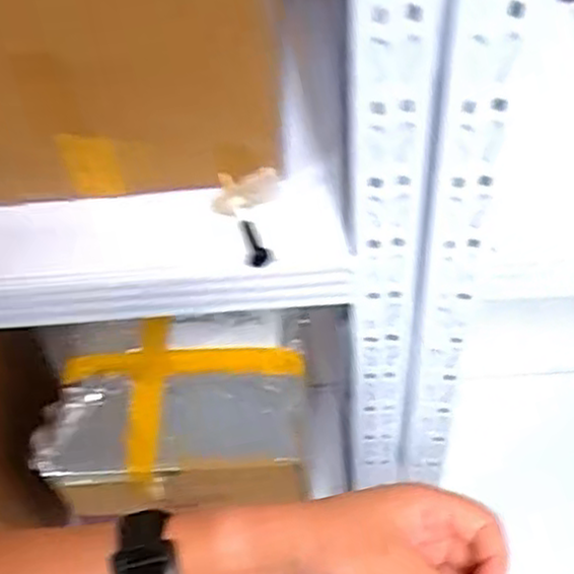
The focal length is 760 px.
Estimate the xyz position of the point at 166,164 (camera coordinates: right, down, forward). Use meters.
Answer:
(-0.099, -0.097, 0.657)

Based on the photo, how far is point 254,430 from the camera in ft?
3.400

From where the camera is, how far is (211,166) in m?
0.666

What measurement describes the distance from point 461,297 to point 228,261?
0.637ft

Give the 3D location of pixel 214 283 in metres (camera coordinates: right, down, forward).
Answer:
(-0.058, 0.000, 0.620)

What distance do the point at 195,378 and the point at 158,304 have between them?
461 millimetres

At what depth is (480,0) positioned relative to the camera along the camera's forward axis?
45.4 cm

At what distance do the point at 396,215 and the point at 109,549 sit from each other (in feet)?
1.038

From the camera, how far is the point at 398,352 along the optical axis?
2.300ft

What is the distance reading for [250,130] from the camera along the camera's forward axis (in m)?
0.634

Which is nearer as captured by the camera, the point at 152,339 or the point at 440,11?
the point at 440,11

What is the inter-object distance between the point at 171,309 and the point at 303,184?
156 mm

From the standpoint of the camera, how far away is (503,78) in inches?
19.51

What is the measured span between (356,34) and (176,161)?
8.82 inches

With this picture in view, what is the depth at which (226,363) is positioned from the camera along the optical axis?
1.099 m

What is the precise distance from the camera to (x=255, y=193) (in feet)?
2.072

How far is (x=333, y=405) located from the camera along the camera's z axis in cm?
142.0

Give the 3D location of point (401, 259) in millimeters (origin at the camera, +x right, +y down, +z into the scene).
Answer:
(89, -19, 608)

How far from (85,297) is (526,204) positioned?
0.351m
